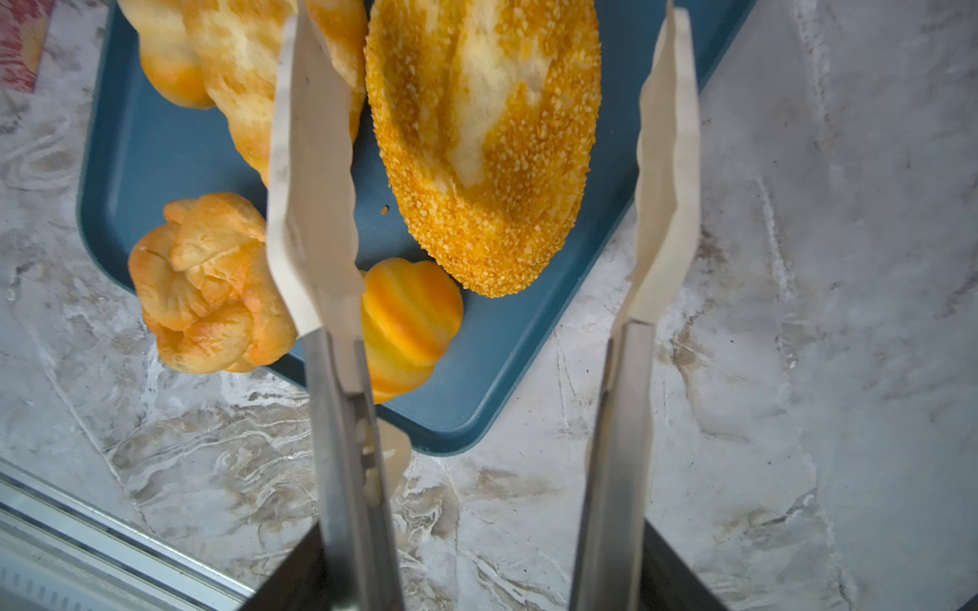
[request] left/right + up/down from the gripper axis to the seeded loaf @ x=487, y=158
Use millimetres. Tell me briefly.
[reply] Move 1 millimetre right and 78 millimetres up.
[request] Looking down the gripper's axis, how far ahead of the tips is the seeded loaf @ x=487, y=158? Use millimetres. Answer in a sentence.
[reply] The gripper's remaining advance to be level with the seeded loaf @ x=487, y=158 is 55 millimetres.
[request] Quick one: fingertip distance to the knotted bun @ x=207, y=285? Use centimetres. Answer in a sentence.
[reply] Measured at the fingertips, my distance to the knotted bun @ x=207, y=285 is 16.6 centimetres.
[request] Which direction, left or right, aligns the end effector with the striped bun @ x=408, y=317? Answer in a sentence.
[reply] To line up with the striped bun @ x=408, y=317, the gripper must shift left.
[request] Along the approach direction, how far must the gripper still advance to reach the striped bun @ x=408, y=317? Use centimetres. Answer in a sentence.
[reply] Along where the gripper points, the separation between its tips and the striped bun @ x=408, y=317 is 8.4 centimetres.
